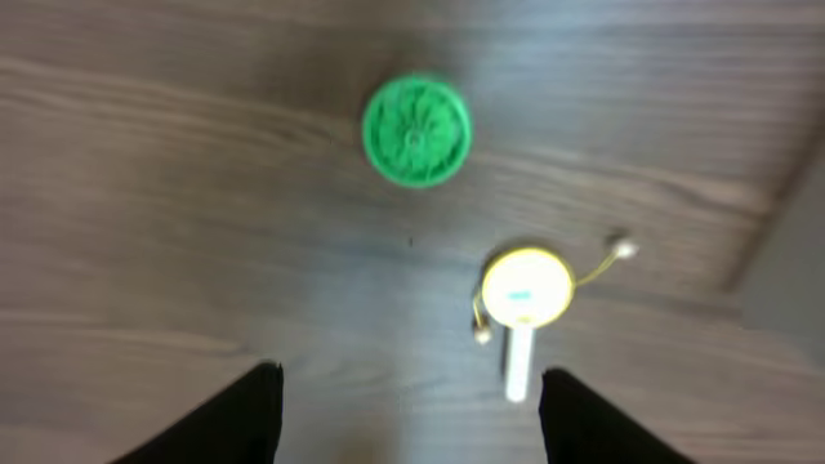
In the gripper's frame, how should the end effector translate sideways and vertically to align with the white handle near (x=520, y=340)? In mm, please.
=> The gripper should go 64 millimetres right and 96 millimetres down.
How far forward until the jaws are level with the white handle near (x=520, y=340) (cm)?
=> Roughly 12.6 centimetres.
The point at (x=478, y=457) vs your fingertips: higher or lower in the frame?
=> In the frame, the point at (x=478, y=457) appears lower than the fingertips.
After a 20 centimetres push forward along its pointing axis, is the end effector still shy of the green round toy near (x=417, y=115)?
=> no
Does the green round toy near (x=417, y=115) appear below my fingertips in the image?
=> No.
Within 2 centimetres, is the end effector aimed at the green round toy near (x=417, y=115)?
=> no
